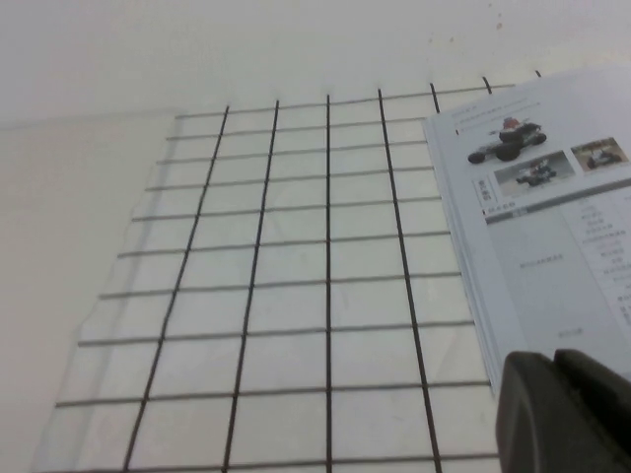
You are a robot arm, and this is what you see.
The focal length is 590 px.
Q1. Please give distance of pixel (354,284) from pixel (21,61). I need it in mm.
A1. Best guess: 369 mm.

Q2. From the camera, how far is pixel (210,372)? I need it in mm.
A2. Its depth is about 313 mm.

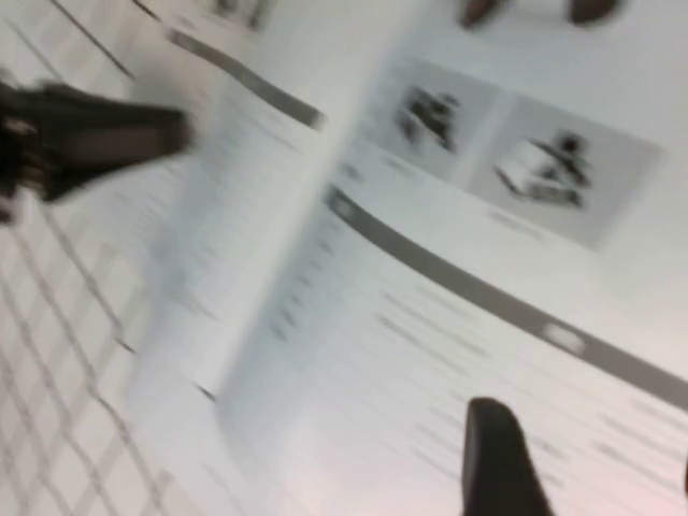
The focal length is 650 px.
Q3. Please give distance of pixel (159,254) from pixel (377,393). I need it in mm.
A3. Best guess: 161 mm.

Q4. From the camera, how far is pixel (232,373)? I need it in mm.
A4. Its depth is about 289 mm.

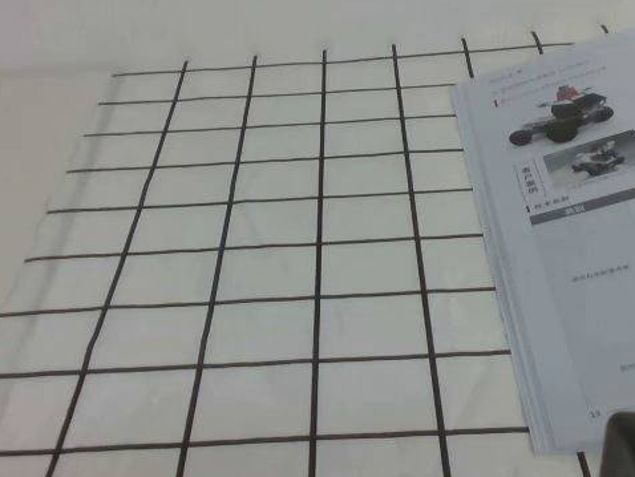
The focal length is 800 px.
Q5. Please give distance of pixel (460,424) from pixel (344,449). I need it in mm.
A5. Best guess: 44 mm.

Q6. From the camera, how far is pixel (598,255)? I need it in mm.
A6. Its depth is about 347 mm.

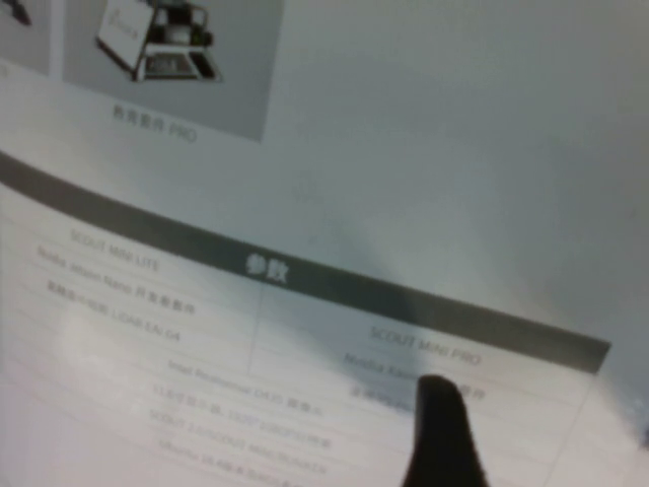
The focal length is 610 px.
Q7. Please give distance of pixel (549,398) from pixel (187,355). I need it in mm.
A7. Best guess: 88 mm.

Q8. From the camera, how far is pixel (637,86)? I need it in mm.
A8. Its depth is about 110 mm.

